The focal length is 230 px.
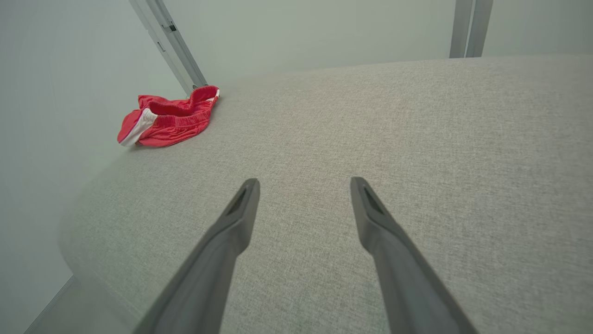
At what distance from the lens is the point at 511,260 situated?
139 millimetres

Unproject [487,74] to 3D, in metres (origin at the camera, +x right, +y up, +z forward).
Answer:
(0.243, 0.116, 0.281)

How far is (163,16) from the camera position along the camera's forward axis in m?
0.869

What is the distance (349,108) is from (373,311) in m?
0.231

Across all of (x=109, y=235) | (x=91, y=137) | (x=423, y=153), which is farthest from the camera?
(x=91, y=137)

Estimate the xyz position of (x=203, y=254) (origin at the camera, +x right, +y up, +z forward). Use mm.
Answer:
(-27, -26, 68)

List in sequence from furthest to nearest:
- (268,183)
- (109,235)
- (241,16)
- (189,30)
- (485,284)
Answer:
(189,30), (241,16), (109,235), (268,183), (485,284)

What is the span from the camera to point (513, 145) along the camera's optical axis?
192 mm

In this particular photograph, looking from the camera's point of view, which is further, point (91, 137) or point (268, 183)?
point (91, 137)

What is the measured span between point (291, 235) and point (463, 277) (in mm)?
125

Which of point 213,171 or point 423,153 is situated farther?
point 213,171

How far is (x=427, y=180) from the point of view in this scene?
19.3cm

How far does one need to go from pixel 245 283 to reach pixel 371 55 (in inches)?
27.73

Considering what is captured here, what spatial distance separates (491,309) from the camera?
0.128m

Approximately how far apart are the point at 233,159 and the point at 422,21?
1.982 ft

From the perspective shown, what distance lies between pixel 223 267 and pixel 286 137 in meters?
0.240

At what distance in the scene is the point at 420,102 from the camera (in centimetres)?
27.1

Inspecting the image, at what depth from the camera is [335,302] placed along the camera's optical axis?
0.521 ft

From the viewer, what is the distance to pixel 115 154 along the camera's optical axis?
0.740 m

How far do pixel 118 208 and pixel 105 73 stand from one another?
0.629m

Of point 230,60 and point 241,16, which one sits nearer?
point 241,16

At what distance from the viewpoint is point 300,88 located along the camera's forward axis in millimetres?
400

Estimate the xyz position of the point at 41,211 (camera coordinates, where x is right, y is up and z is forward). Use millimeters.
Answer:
(-683, -121, 580)
